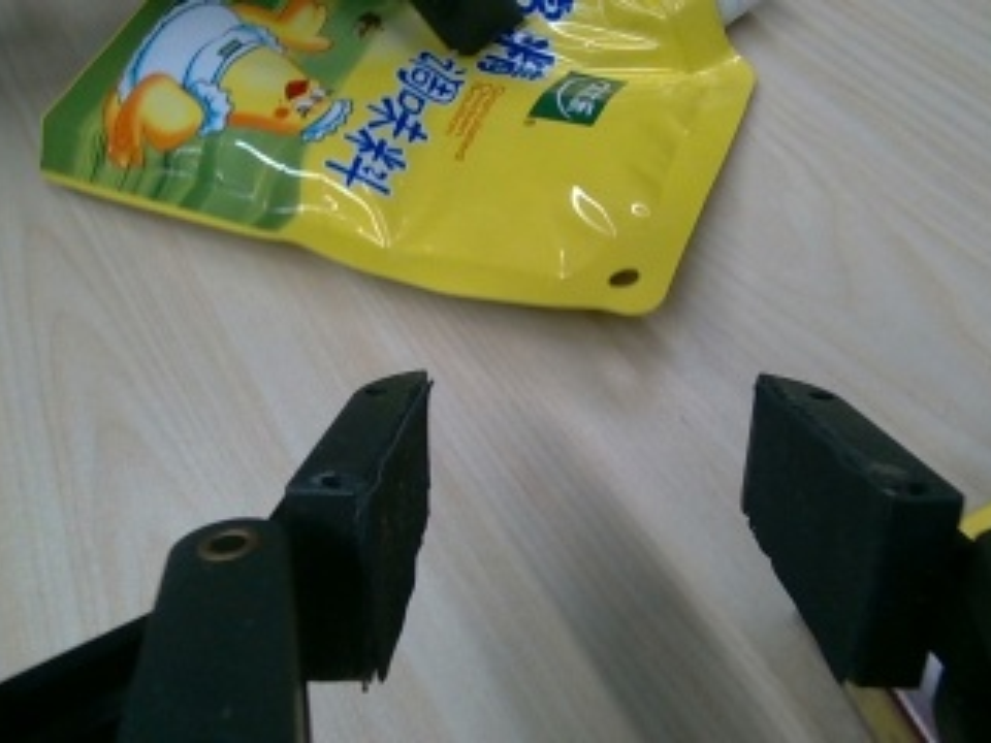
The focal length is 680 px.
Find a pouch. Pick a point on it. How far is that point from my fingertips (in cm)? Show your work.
Where the fingertips would meet: pixel (575, 410), depth ~ 11.2 cm
Pouch: pixel (456, 140), depth ~ 18.6 cm
Ahead = object depth - fingertip depth = 18.6 - 11.2 = 7.4 cm
Right of the fingertips ~ -2.7 cm
Down from the fingertips ~ -7.0 cm
Straight-line distance = sqrt(ahead**2 + right**2 + down**2) = sqrt(7.4**2 + (-2.7)**2 + (-7.0)**2) = 10.5 cm
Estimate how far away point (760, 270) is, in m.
0.168
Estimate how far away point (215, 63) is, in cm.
20.1
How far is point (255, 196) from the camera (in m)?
0.186
